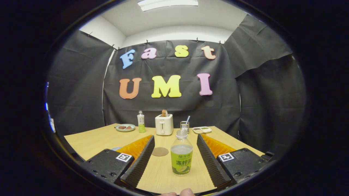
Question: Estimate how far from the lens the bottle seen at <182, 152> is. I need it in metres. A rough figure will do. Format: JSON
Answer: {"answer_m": 0.17}

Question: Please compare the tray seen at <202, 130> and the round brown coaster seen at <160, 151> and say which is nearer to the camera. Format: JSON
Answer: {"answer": "round brown coaster"}

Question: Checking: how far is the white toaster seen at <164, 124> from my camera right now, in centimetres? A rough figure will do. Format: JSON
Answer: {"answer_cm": 62}

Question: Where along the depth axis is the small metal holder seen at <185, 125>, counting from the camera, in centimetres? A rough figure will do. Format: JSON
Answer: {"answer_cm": 68}

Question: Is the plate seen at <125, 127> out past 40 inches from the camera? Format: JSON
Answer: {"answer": false}

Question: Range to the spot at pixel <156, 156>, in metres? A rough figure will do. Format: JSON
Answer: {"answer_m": 0.31}

